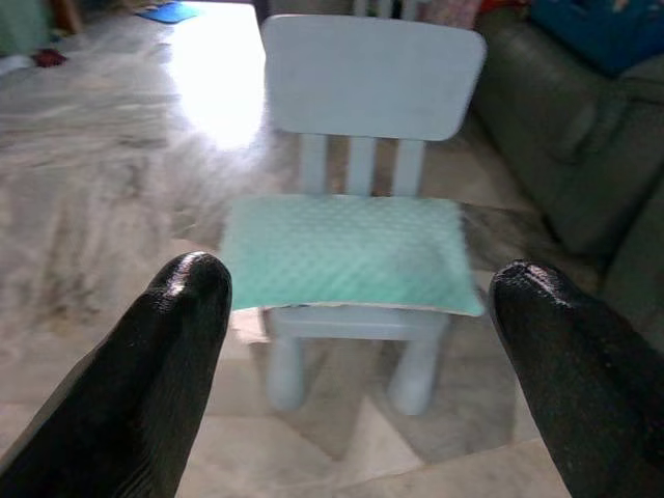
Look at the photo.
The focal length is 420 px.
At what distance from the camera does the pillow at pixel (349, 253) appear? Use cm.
66.8cm
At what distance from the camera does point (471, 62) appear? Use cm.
69.4cm
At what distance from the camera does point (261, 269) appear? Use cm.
65.2cm
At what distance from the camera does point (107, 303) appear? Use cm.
101.4cm
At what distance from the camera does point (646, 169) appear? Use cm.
90.1cm
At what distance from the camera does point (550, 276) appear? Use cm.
9.2cm
